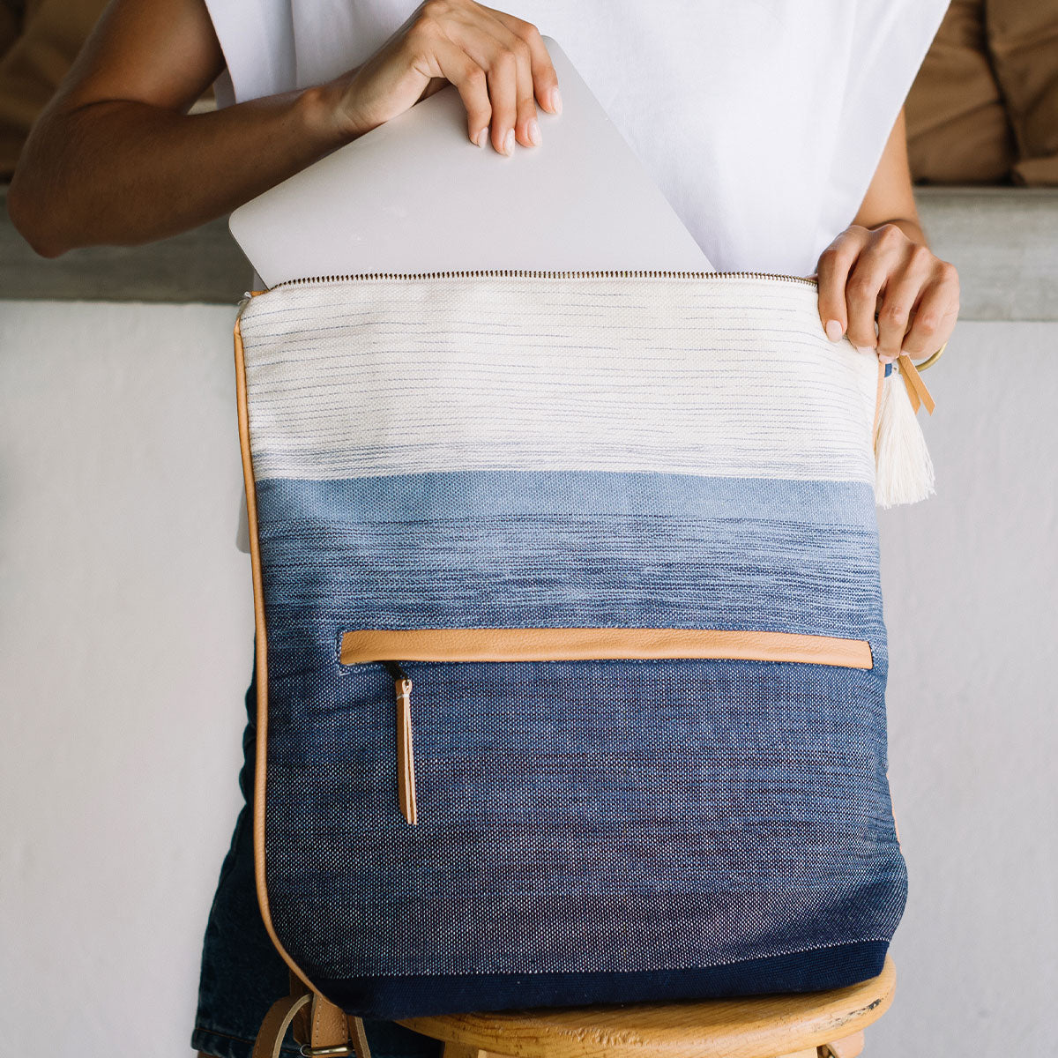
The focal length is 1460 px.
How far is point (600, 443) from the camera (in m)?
0.780
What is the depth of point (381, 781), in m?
0.753
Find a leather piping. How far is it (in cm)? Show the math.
Position in the image: (261, 646)
Opposite edges: (240, 313), (314, 990)
Size in the image = sqrt((314 - 240)**2 + (990 - 313)**2) = 681 px
True size ~ 36.7 cm
Distance from the camera = focal length * true size / size in the image = 1460 * 36.7 / 681 = 78.7 cm
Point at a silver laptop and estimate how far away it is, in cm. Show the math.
Position in the image: (471, 197)
Opposite edges: (229, 219), (657, 189)
Size in the image = sqrt((657 - 229)**2 + (219 - 189)**2) = 429 px
True size ~ 23.7 cm
Distance from the camera = focal length * true size / size in the image = 1460 * 23.7 / 429 = 80.7 cm
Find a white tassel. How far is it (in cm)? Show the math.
Position in the image: (900, 449)
Opposite edges: (893, 364), (905, 502)
Size in the image = sqrt((905 - 893)**2 + (502 - 364)**2) = 139 px
True size ~ 8.6 cm
Distance from the camera = focal length * true size / size in the image = 1460 * 8.6 / 139 = 90.3 cm
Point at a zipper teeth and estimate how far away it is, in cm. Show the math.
Position in the image: (548, 273)
Opposite edges: (277, 286), (815, 281)
Size in the image = sqrt((815 - 277)**2 + (286 - 281)**2) = 538 px
True size ~ 28.9 cm
Distance from the camera = focal length * true size / size in the image = 1460 * 28.9 / 538 = 78.4 cm
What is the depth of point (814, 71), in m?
0.911
